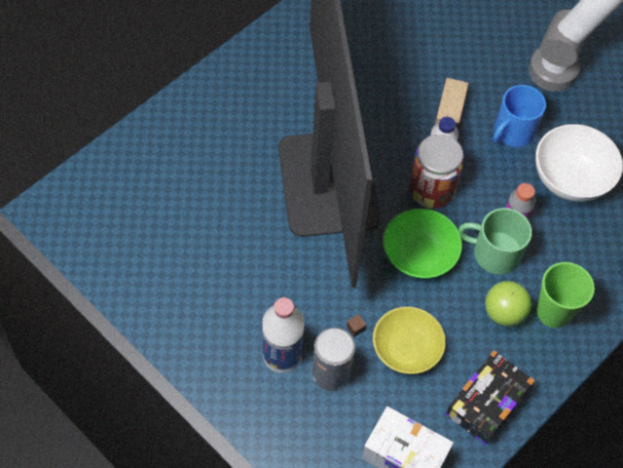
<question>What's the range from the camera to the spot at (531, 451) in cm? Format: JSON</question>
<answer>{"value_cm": 257}</answer>
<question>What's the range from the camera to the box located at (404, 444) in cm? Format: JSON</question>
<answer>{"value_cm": 184}</answer>
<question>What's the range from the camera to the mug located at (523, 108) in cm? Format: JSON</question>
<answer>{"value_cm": 222}</answer>
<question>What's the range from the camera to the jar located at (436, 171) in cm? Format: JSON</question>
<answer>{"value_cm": 202}</answer>
